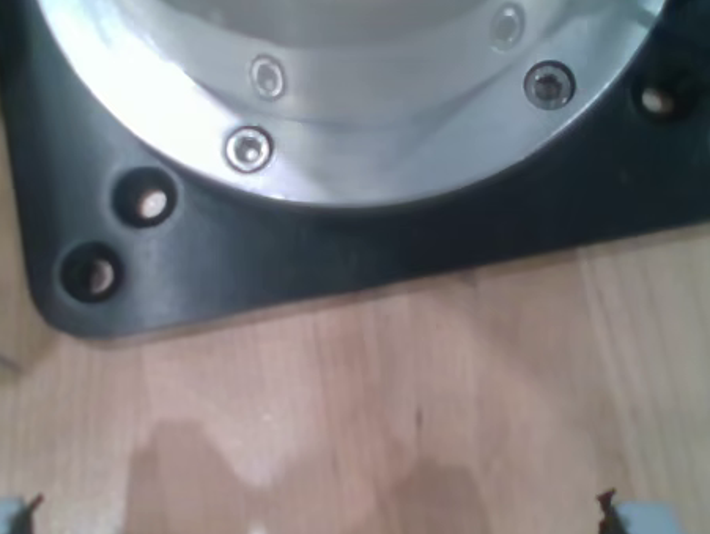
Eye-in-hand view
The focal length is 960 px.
Along the viewing direction, how far away is the surface at [0, 166] in centimeters? Leave out the unit.
18.8
depth from camera for the surface at [698, 167]
Give it in centimeters. Leave out the unit.
17.3
Compute the depth of the surface at [646, 199] in camera coordinates. Give it in centimeters. Leave out the unit.
17.3
Depth to the surface at [285, 418], please. Give it in centimeters. Leave out the unit.
17.7
Can you tell how far the surface at [18, 433] is from the camera in centimeters? Leave out the unit.
18.0
I want to know how far the surface at [347, 183] is from the camera. Give it in centimeters. Leave out the unit.
16.7
Let me check the distance from the surface at [698, 167] to the surface at [18, 433]. Give it in centimeters. Leave out the unit.
13.4
Please report the distance between the lens and the surface at [413, 364]. Give it in centimeters. Leave out the unit.
17.7
